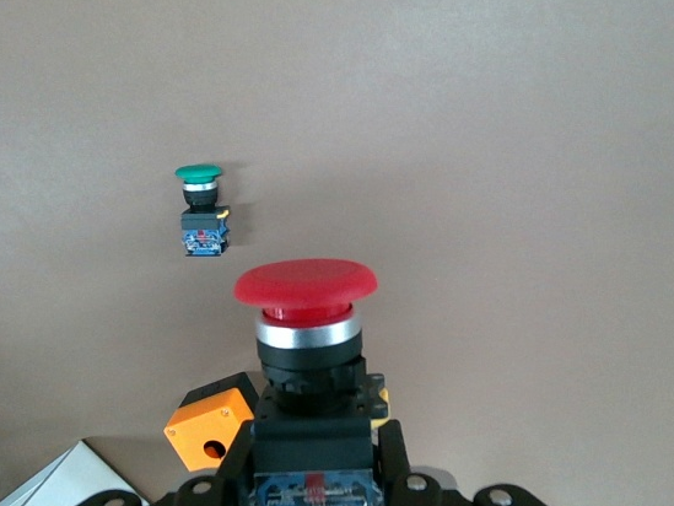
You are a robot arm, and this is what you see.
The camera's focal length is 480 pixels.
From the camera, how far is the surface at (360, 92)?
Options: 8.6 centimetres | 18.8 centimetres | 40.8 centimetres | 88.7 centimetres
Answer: 40.8 centimetres
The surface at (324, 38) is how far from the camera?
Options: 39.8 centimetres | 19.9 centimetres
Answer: 39.8 centimetres
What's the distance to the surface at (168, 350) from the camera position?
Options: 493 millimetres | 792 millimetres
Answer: 493 millimetres
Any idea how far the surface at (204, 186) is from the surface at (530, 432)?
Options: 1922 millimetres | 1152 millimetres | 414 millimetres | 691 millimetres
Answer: 414 millimetres
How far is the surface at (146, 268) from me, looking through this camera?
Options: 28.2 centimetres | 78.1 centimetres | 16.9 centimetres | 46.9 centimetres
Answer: 46.9 centimetres
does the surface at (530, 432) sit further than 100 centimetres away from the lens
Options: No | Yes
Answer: No
